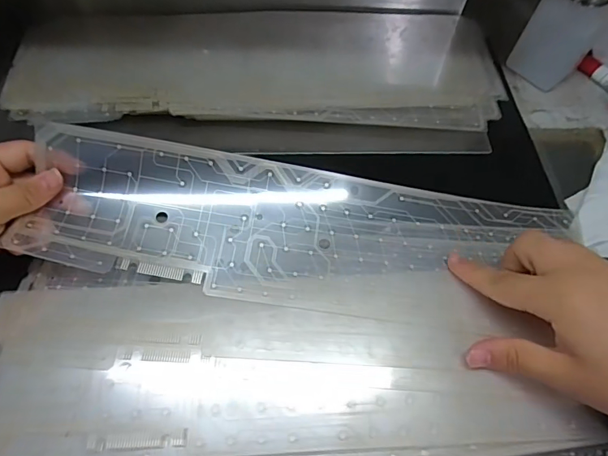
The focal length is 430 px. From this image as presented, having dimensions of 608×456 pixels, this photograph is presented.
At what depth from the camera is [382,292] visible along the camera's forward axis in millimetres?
311

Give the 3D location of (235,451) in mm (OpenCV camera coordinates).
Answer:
(-41, 133, 258)

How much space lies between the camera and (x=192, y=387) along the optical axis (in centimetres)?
27.2

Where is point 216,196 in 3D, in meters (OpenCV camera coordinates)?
(-0.068, -0.025, 0.331)

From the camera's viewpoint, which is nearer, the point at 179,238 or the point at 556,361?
the point at 556,361

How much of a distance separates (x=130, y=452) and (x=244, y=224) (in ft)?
0.542

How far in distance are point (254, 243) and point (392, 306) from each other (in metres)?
0.109

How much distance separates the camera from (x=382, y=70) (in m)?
0.408

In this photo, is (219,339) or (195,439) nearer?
(195,439)

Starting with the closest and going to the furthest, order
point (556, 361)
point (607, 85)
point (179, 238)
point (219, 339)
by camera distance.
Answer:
point (556, 361)
point (219, 339)
point (179, 238)
point (607, 85)

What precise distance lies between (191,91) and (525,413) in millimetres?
357

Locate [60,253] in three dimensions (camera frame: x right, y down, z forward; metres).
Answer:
(-0.169, 0.018, 0.292)

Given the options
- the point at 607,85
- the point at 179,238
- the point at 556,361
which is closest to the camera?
the point at 556,361

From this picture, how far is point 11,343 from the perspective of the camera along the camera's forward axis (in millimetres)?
282

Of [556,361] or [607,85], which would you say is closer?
[556,361]

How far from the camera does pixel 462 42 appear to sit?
17.07 inches

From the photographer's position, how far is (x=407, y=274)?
0.319m

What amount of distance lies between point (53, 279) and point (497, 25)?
519 millimetres

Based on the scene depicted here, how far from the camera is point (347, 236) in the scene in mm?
330

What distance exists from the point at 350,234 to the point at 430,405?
127mm

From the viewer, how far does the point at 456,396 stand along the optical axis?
27.9cm

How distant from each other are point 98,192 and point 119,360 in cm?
12.7

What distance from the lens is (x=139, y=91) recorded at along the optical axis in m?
0.389
